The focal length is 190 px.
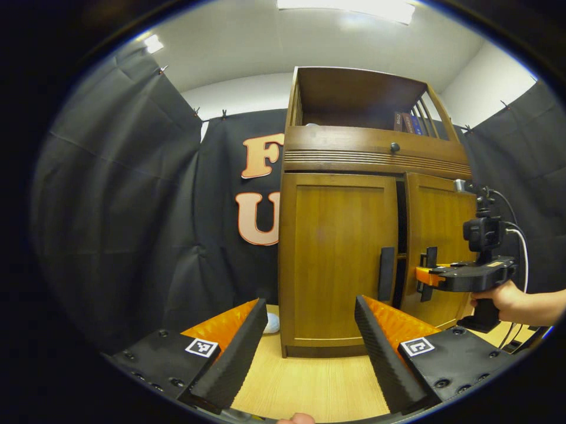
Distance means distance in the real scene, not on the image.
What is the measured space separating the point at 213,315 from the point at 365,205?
3.604 feet

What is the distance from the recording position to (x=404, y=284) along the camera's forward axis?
36.4 centimetres

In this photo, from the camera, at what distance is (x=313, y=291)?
0.412 meters

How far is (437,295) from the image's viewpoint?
333mm

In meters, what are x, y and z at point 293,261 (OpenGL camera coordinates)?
(0.022, -0.130, -0.424)

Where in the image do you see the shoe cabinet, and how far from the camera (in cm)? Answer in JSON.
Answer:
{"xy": [341, 235], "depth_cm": 41.9}

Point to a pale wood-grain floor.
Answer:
[311, 386]

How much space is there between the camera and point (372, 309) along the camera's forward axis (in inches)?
4.37

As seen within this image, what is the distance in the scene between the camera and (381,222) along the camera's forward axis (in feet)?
1.336

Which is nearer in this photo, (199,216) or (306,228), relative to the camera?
(306,228)

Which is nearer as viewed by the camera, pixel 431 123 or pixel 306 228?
pixel 306 228

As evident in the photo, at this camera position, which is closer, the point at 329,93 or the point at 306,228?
the point at 306,228

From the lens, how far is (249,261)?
3.436ft

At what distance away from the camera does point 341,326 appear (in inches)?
15.46

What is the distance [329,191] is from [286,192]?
10.3 centimetres

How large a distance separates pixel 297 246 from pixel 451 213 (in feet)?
1.445

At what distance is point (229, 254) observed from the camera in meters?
1.096

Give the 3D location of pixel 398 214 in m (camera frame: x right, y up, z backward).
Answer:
(0.293, -0.005, -0.415)

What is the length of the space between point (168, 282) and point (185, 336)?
981mm
